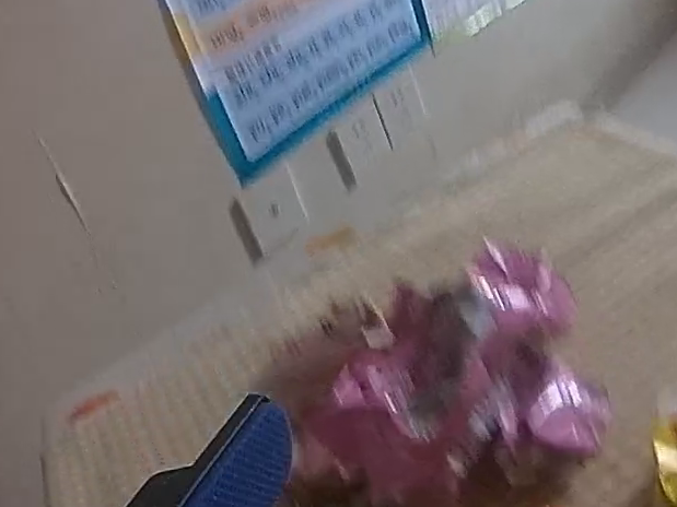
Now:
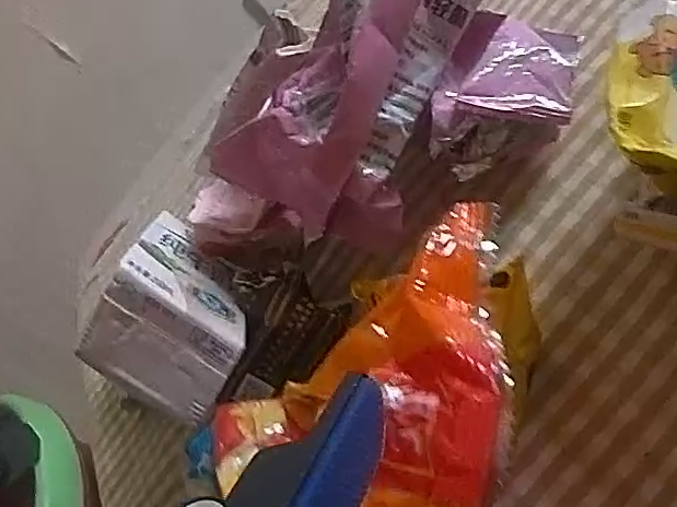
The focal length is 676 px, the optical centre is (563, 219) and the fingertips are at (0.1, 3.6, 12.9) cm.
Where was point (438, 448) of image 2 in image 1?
out of view
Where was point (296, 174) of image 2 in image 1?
[389, 453]
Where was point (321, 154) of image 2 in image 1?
[423, 447]
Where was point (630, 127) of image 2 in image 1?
[670, 484]
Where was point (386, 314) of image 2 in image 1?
out of view
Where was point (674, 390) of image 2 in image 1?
out of view
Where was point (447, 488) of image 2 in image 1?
out of view
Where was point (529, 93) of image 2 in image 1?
[572, 429]
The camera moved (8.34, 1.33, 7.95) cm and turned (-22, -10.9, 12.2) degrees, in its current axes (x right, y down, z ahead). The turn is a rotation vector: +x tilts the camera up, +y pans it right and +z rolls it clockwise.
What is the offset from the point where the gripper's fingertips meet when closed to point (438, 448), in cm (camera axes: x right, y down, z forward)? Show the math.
Same point in image 1: out of view, so can't triangulate
Depth: about 13.2 cm
Right of the camera: about -2.6 cm
Down from the camera: about 4.7 cm
Offset = (right, down, depth) - fingertips = (-2.6, 4.7, 13.2) - (0.1, 3.6, 12.9) = (-2.7, 1.1, 0.3) cm
If I closed now, would that point be between the fingertips? maybe
